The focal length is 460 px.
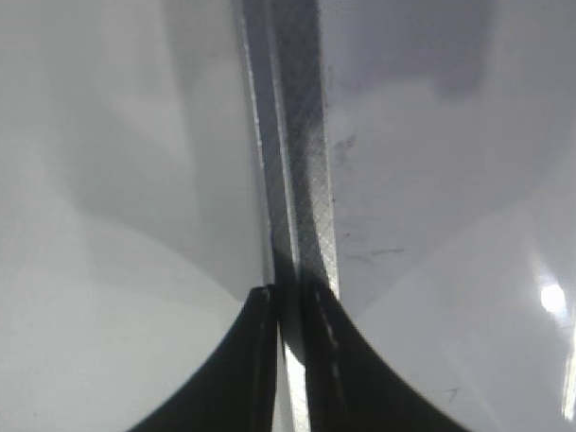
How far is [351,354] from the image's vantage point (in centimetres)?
8.6

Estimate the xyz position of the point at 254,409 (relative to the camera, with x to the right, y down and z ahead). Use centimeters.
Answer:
(-0.5, 2.9, 7.0)

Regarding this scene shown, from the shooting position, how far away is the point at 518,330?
14.3 cm

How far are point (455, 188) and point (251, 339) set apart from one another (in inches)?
2.71

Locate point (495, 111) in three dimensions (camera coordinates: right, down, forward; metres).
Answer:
(0.052, -0.027, 0.118)

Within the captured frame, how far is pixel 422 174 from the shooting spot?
0.122m

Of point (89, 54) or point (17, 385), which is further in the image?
point (17, 385)

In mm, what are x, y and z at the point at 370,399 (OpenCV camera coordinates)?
(13, 28, 72)

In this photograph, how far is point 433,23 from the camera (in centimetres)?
10.8

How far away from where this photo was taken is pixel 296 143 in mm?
113

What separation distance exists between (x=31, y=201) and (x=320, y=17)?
0.254 feet

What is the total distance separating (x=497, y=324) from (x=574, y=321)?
25 millimetres

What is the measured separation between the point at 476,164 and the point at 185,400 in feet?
0.302

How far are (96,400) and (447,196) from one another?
11.0cm

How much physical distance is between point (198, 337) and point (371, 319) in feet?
0.158

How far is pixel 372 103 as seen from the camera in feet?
0.372

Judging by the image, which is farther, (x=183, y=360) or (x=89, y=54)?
(x=183, y=360)

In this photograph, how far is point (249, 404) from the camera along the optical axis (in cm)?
7.1

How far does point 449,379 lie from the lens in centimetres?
14.3

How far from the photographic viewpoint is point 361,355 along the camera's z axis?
86 millimetres
